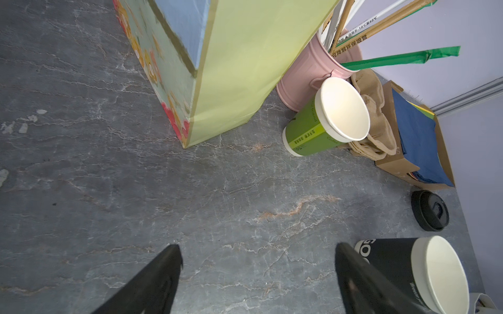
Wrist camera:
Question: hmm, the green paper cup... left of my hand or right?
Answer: right

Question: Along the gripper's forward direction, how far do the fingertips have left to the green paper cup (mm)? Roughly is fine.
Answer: 149

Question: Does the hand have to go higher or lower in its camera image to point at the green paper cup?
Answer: up

